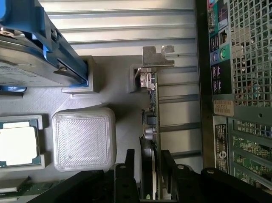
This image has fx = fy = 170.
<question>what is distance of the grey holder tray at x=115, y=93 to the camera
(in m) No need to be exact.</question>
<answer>0.22m, roughly.</answer>
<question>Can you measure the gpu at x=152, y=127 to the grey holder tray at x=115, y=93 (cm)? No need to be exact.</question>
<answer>About 9cm apart.</answer>
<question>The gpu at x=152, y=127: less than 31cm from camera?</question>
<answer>yes</answer>
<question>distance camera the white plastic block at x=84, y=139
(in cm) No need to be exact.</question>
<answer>Close to 8cm.</answer>
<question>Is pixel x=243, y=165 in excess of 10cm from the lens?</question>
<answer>yes</answer>
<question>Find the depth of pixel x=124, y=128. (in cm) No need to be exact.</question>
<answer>Maybe 22cm.</answer>
